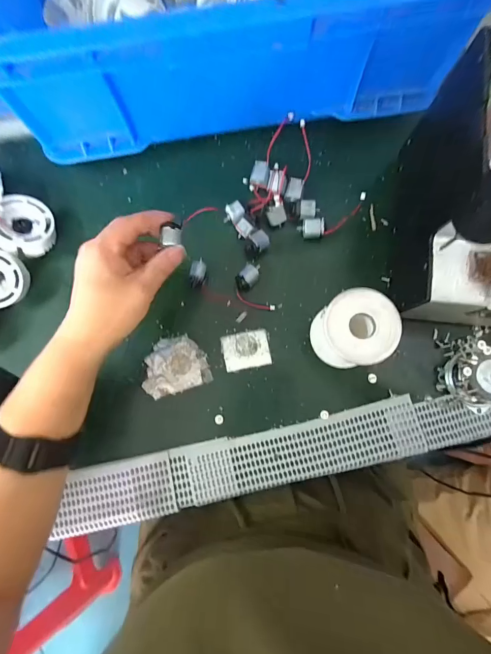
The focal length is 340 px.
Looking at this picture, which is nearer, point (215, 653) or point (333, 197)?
point (215, 653)

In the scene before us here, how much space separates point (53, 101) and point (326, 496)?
44.8 cm

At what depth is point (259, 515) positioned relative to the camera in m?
0.334

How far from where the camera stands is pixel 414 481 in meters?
0.870

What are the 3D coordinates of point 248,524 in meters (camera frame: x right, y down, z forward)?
(0.003, 0.191, 0.328)

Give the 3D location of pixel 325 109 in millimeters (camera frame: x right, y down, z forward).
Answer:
(82, -222, 348)

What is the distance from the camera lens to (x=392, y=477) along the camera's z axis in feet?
1.458

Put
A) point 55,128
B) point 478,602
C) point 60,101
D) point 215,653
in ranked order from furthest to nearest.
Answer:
point 478,602
point 55,128
point 60,101
point 215,653

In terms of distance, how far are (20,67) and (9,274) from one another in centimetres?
17.5

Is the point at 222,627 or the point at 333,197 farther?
the point at 333,197

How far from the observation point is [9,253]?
0.332m

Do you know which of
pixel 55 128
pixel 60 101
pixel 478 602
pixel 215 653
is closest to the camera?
pixel 215 653

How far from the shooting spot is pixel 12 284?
1.100 feet

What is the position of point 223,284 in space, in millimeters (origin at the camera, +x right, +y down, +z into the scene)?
(-23, -44, 355)

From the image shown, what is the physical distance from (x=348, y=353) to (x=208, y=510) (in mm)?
219

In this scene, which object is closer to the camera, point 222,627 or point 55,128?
point 222,627

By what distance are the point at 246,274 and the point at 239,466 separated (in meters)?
0.186

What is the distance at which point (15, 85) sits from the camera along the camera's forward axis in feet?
0.891

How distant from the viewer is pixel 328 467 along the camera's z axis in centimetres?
32.1

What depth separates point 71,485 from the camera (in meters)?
0.307

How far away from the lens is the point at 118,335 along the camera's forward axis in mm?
262

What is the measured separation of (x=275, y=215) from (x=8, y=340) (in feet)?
0.989

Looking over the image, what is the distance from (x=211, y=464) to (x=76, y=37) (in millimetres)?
359
